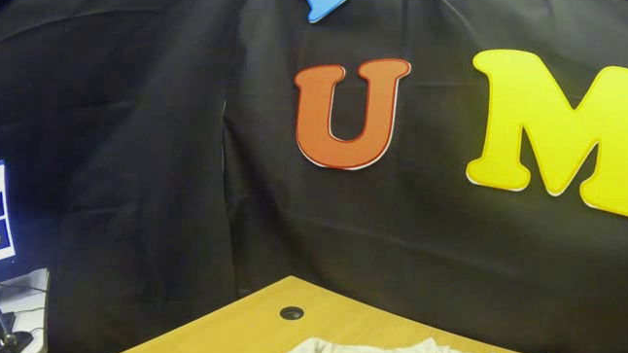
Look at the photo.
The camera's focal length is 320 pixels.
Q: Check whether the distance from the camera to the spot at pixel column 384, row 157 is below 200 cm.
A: yes
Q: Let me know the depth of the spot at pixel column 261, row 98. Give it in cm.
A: Close to 88.0 cm.
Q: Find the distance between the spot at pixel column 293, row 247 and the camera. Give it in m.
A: I'd estimate 0.854 m.
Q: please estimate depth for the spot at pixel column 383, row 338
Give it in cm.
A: Somewhere near 54.2 cm.
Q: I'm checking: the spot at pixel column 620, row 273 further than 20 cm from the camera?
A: yes
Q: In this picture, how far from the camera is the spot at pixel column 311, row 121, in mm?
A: 793 mm, roughly.
